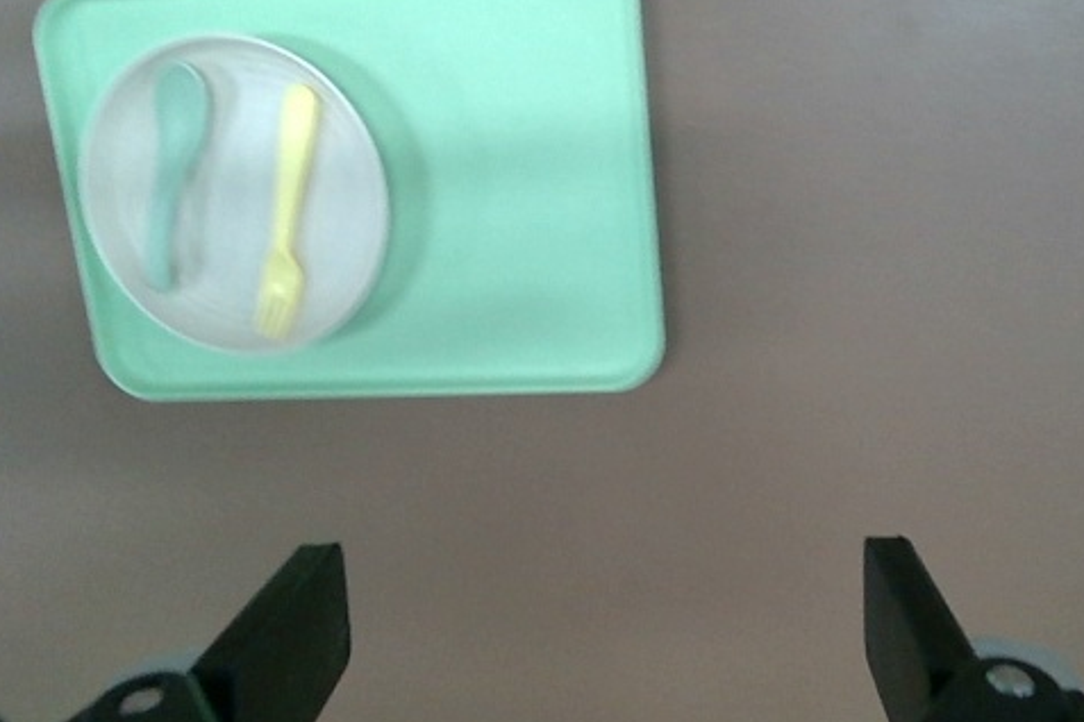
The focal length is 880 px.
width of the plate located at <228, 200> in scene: 19.2 cm
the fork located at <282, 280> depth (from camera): 55.1 cm
